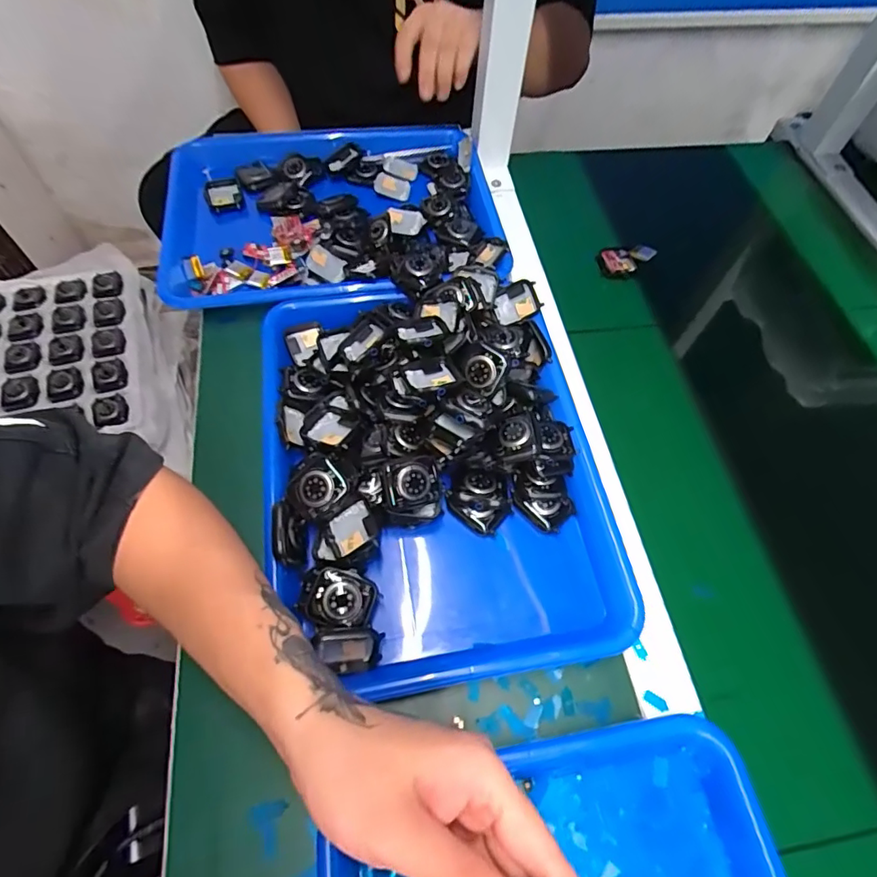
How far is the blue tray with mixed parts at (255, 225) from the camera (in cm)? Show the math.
Edge pixels: (159, 250), (498, 219)
Physical span ≈ 37.2 cm
Span in pixels = √((498 - 159)² + (250 - 219)²) = 340 px
Focal length ≈ 510 px
Distance = focal length × physical span / span in pixels = 510 × 37.2 / 340 = 55.8 cm
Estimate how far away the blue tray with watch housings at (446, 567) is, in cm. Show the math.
Edge pixels: (386, 288), (386, 700)
Physical span ≈ 32.7 cm
Span in pixels = 700 - 288 = 412 px
Distance = focal length × physical span / span in pixels = 510 × 32.7 / 412 = 40.5 cm
